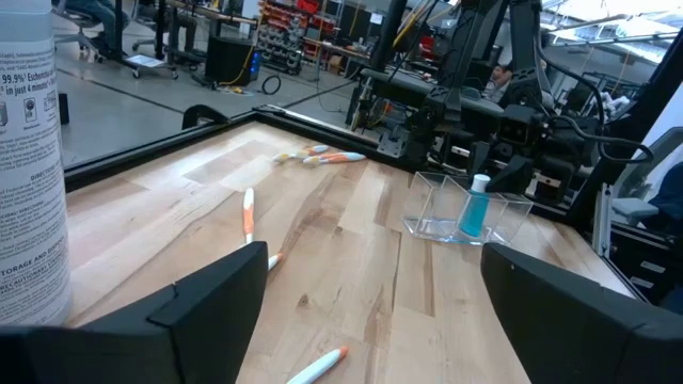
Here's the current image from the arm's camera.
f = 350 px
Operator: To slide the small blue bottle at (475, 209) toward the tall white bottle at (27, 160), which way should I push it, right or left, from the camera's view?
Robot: left
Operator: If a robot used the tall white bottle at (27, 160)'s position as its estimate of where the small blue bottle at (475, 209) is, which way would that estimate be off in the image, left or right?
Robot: left
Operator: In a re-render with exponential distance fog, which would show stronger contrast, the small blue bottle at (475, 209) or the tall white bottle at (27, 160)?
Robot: the tall white bottle
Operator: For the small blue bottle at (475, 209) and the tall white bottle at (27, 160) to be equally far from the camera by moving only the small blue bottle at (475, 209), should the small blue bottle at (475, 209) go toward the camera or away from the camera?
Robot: toward the camera
